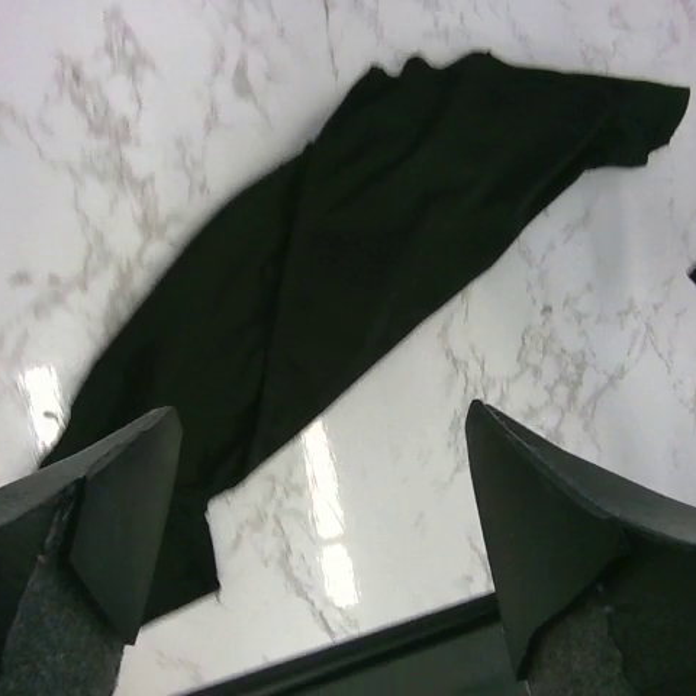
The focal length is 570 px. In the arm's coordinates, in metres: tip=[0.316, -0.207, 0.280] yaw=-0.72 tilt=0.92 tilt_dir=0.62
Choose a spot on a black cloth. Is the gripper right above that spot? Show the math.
Black cloth: at (332, 257)
Spot straight below the gripper: (218, 380)
Offset right in the image ≈ 0.083 m
Offset up in the image ≈ 0.090 m
Image right, in the arm's axes = (cos(yaw), sin(yaw)) = (cos(-0.72), sin(-0.72)) = (0.752, -0.659)
Image up, in the arm's axes = (-sin(yaw), cos(yaw)) = (0.659, 0.752)
Move = offset right * image right + offset up * image up = 0.083 * (0.752, -0.659) + 0.090 * (0.659, 0.752) = (0.122, 0.013) m
Target = tip + move = (0.316, -0.207) + (0.122, 0.013) = (0.438, -0.194) m
Distance to move = sqrt(0.122^2 + 0.013^2) = 0.123 m
Lined up (within 0.02 m)? 0.123 >= 0.02, so no
